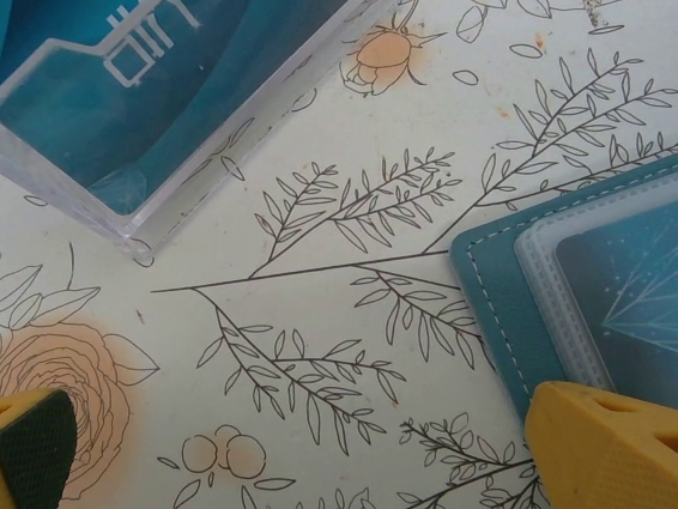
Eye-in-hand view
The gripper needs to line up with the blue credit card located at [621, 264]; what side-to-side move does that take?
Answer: right: 6.4 cm
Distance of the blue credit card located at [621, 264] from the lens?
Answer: 9.4 cm
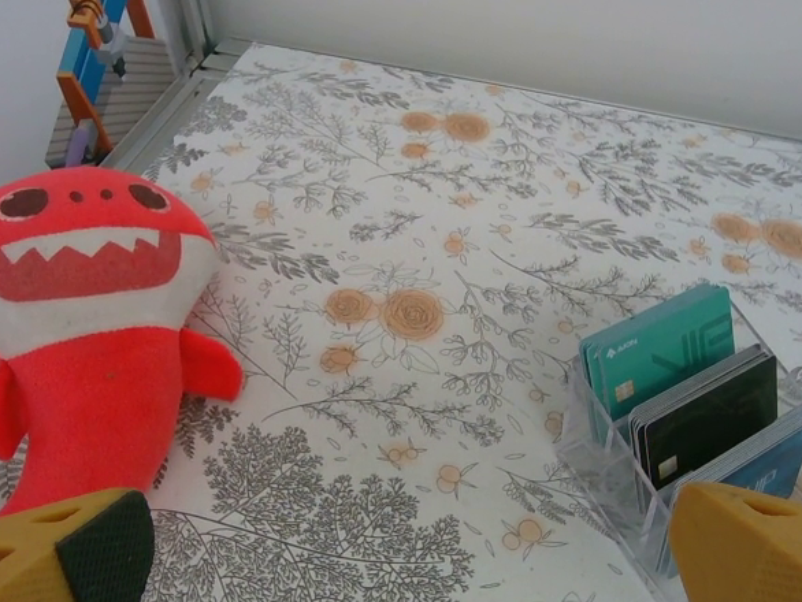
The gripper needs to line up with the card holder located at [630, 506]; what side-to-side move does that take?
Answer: right: 10.5 cm
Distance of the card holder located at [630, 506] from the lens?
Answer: 24.9 cm
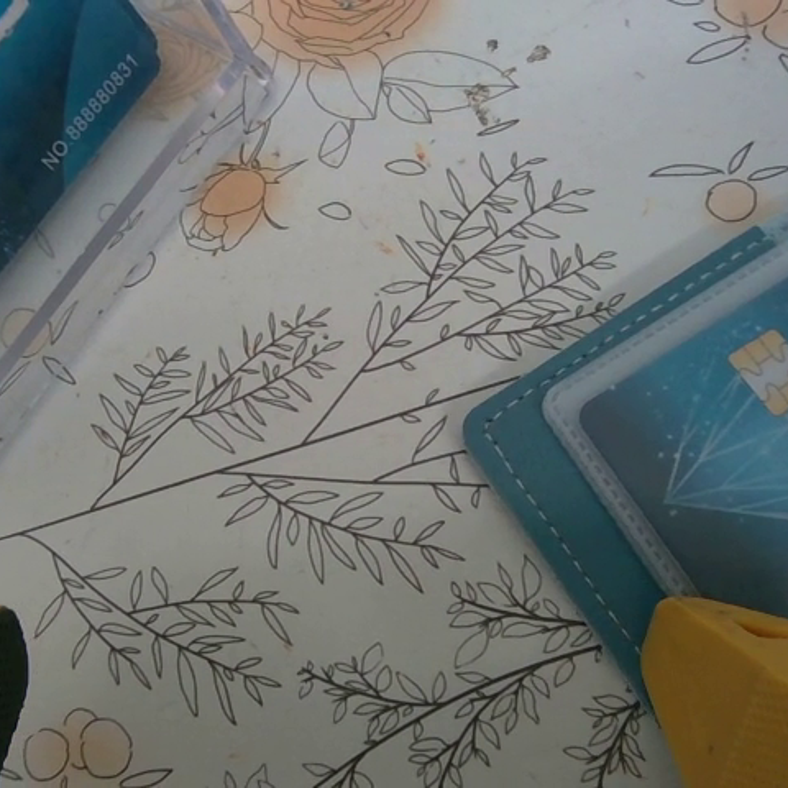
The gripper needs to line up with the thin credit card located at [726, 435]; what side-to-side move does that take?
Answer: right: 5.8 cm
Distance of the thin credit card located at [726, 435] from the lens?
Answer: 9.4 cm
